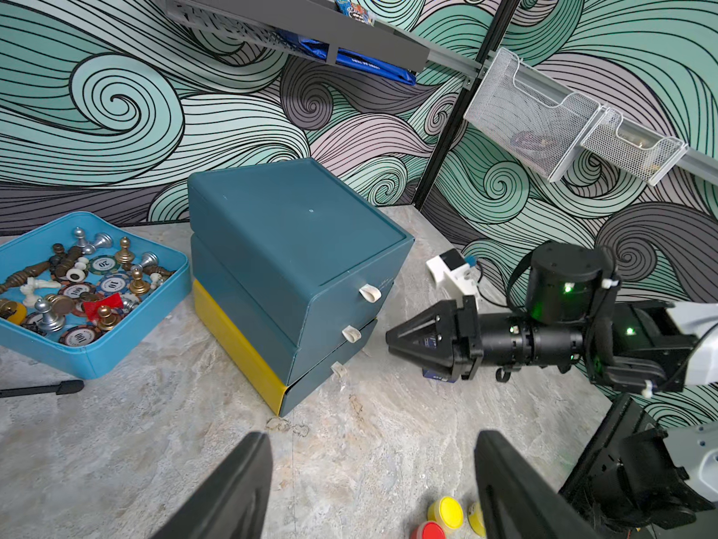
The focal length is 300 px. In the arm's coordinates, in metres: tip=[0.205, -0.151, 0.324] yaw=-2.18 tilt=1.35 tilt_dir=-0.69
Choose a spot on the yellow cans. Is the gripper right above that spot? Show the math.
Yellow cans: pixel (446, 511)
Where the gripper would land: below the image
Error right in the image: about 0.185 m
Error up in the image: about 0.061 m
Image right, in the arm's axes = (cos(yaw), sin(yaw)) = (cos(-2.18), sin(-2.18)) = (-0.572, -0.820)
Image up, in the arm's axes = (-sin(yaw), cos(yaw)) = (0.820, -0.572)
Move = error right * image right + error up * image up = 0.185 * (-0.572, -0.820) + 0.061 * (0.820, -0.572) = (-0.056, -0.187) m
Target = tip + move = (0.205, -0.151) + (-0.056, -0.187) = (0.149, -0.338) m
Length of the move = sqrt((-0.056)^2 + (-0.187)^2) = 0.195 m
Lined up (within 0.02 m)? 0.195 >= 0.02, so no
